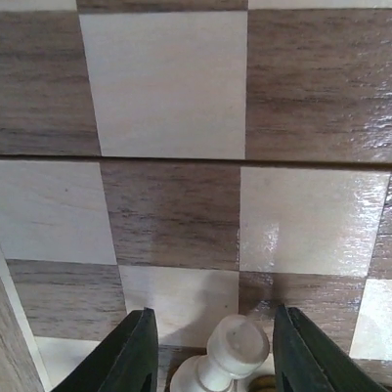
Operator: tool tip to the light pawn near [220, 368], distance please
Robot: ~9mm
